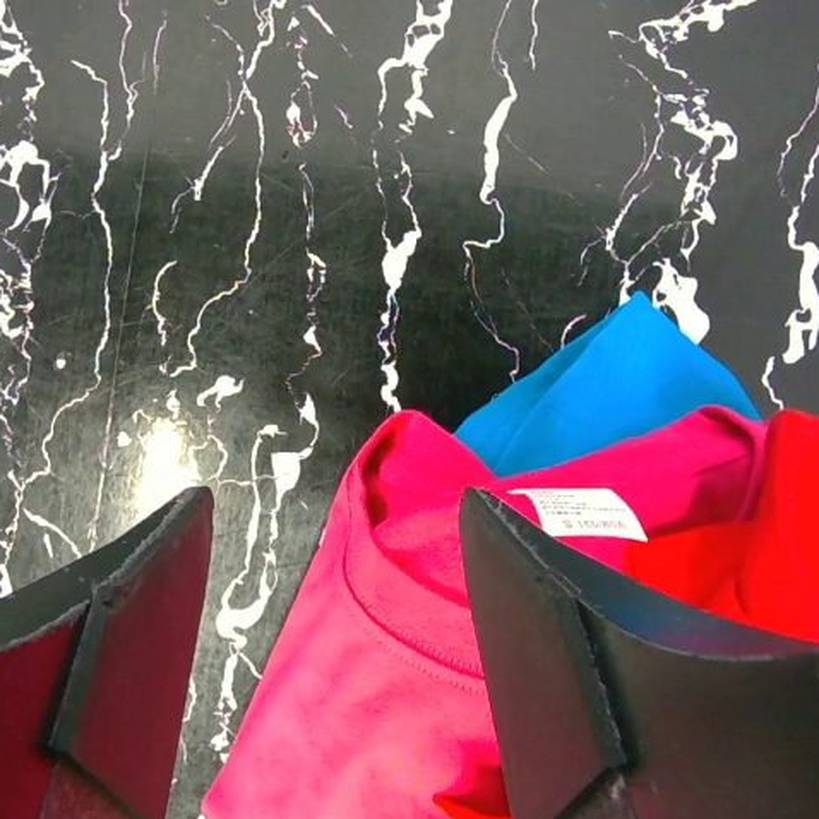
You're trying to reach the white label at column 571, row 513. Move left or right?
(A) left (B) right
(B) right
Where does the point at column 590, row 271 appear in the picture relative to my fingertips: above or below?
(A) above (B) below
(A) above
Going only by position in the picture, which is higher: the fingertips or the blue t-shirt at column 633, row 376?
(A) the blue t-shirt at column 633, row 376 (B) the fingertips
(A) the blue t-shirt at column 633, row 376
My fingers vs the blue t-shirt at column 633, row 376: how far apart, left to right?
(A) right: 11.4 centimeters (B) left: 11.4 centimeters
(A) right: 11.4 centimeters
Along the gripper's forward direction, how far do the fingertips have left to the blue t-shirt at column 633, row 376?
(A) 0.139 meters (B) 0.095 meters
(B) 0.095 meters
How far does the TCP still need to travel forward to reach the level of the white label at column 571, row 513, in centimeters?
0.9 centimeters
